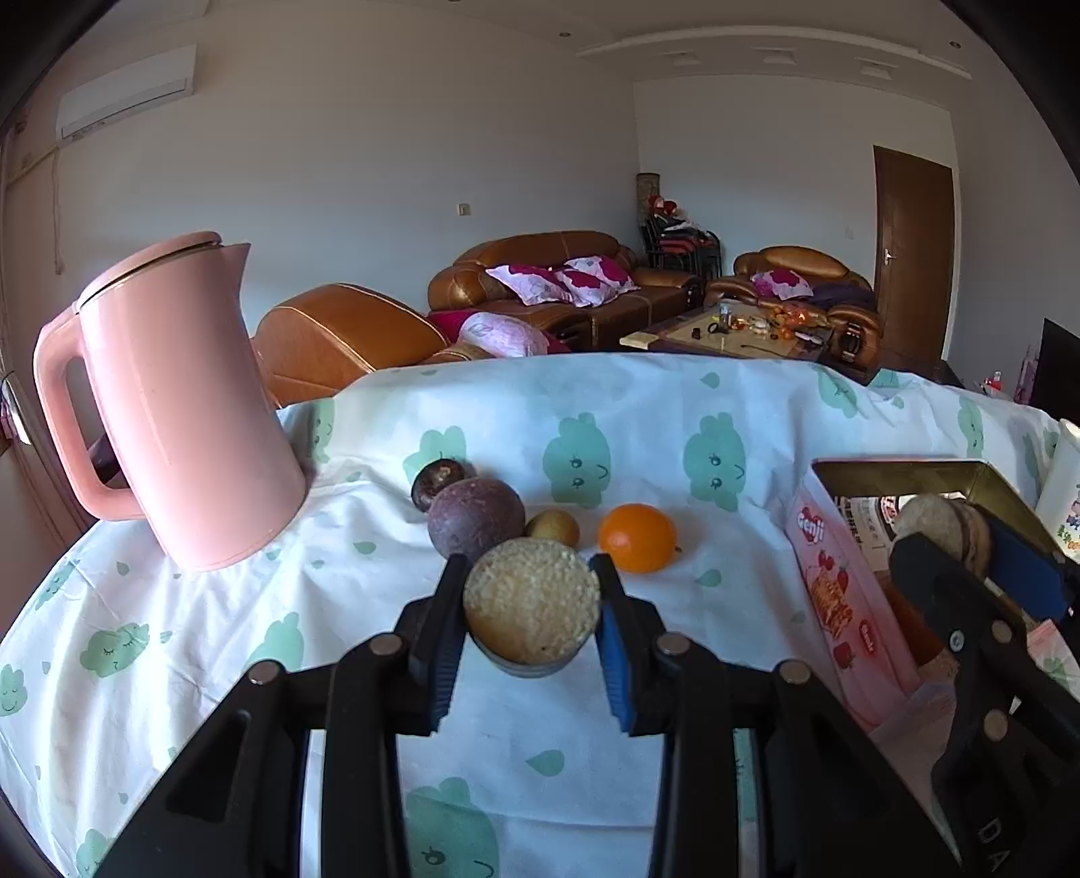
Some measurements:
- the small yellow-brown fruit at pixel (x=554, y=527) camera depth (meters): 0.21
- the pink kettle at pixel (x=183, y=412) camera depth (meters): 0.19
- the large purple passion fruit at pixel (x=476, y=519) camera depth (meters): 0.20
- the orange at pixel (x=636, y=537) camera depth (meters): 0.19
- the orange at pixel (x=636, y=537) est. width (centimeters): 4
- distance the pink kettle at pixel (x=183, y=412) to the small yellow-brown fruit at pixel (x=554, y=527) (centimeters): 24
